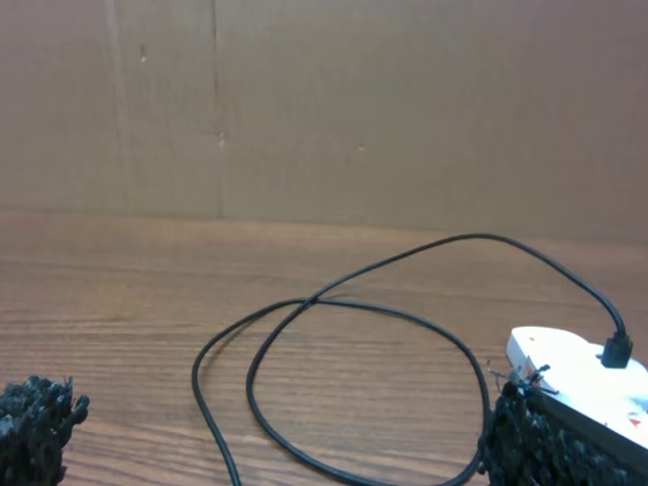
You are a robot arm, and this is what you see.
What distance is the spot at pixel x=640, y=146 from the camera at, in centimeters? 58.3
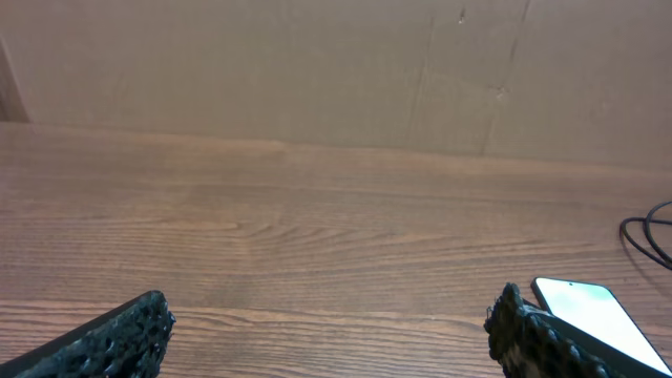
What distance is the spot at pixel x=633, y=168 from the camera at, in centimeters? 64.9
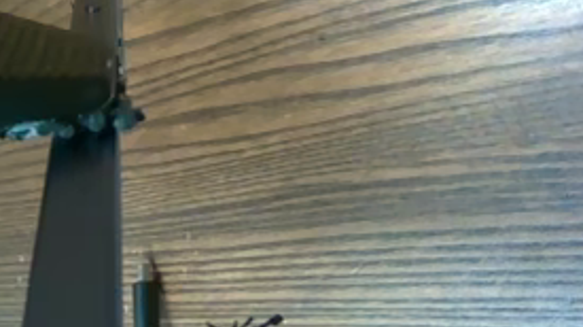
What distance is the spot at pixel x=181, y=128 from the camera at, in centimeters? 25.0
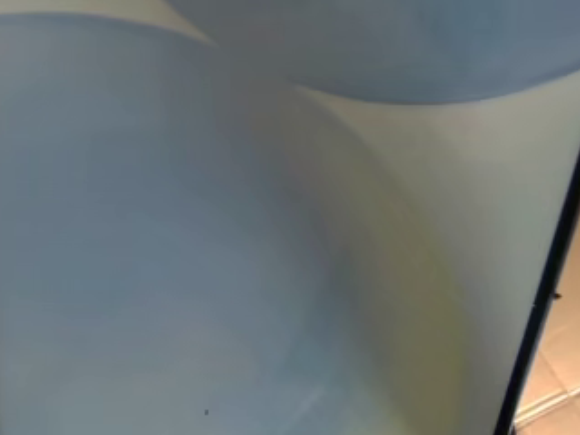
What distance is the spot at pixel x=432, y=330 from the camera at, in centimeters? 7.6
